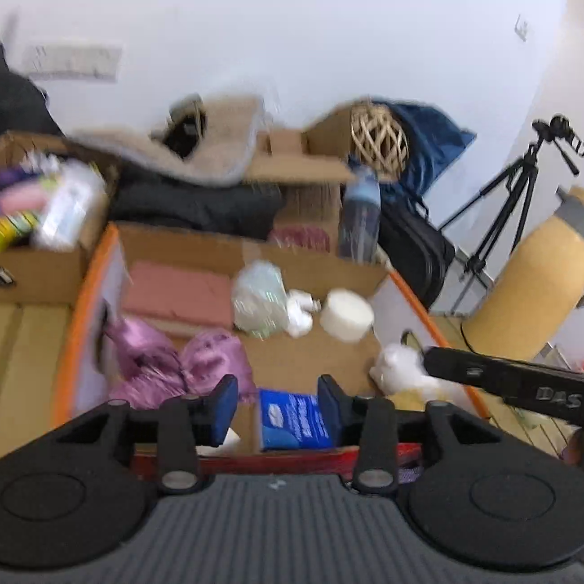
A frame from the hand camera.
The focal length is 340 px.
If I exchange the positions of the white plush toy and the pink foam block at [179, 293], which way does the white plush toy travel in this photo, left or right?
left
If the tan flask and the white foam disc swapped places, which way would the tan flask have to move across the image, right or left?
left
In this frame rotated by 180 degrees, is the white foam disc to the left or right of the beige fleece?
left
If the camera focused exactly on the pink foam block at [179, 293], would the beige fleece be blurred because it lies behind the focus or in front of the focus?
behind the focus
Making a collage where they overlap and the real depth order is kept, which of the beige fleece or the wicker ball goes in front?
the beige fleece
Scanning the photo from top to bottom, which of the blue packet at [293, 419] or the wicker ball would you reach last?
the blue packet
